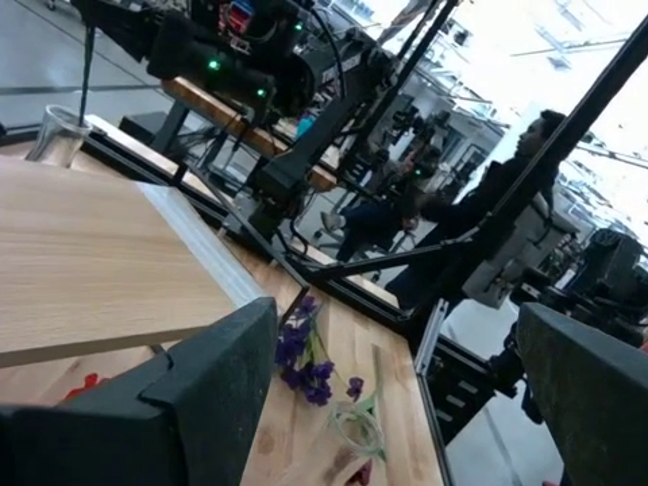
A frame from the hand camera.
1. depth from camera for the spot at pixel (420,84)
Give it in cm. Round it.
444 cm
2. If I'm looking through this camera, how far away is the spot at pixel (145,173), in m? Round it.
0.81 m
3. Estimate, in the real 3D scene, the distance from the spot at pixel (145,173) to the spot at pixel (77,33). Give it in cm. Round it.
452 cm
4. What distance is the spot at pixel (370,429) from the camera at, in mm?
333 mm
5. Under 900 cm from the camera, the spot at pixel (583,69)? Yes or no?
yes
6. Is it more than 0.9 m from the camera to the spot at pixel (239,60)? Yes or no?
no
